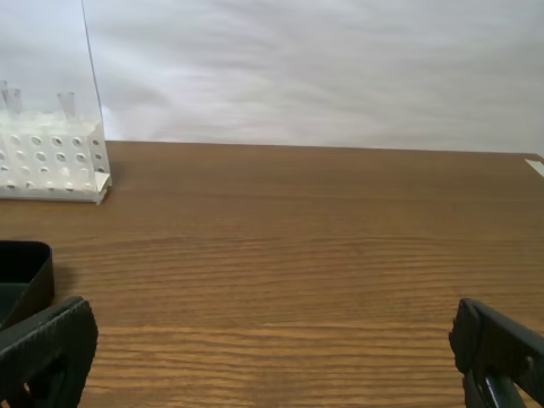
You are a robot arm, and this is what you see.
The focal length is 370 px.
Operator: In terms of depth, which comes first from the camera: the spot at 447,127 or the spot at 227,227? Tell me briefly.
Robot: The spot at 227,227 is closest.
Operator: Determine whether the spot at 330,342 is located at a distance greater than 0.7 metres from the camera. Return a boolean.
Robot: false
Operator: Which is nearest the camera out of the spot at 35,377 and the spot at 397,325? Tell me briefly.
Robot: The closer one is the spot at 35,377.
Operator: Checking: how far is the spot at 126,178 from my camera right now? Tell me briefly.
Robot: Around 0.513 metres.
Operator: What's the depth of the spot at 196,271 in this frame? Tell me briefly.
Robot: 0.364 metres, roughly.
